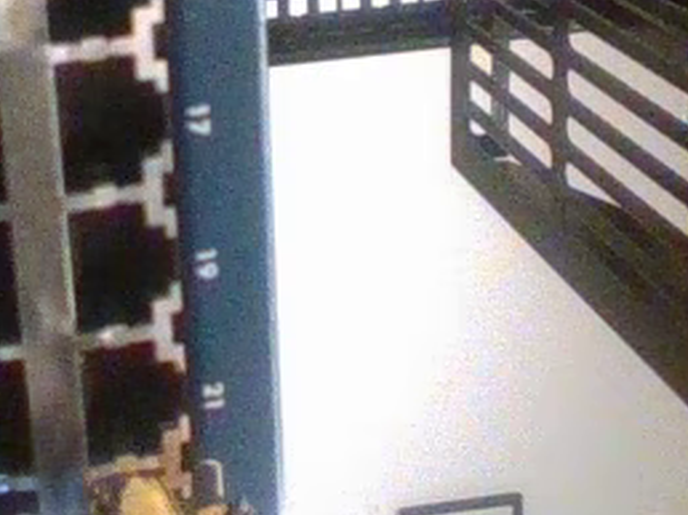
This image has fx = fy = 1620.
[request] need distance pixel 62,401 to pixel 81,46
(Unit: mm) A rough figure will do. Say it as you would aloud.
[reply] thirty-four millimetres
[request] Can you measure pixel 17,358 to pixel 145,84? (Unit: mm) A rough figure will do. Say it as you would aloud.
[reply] twenty-eight millimetres
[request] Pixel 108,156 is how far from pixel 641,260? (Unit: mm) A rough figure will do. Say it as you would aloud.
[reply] three hundred twenty-one millimetres
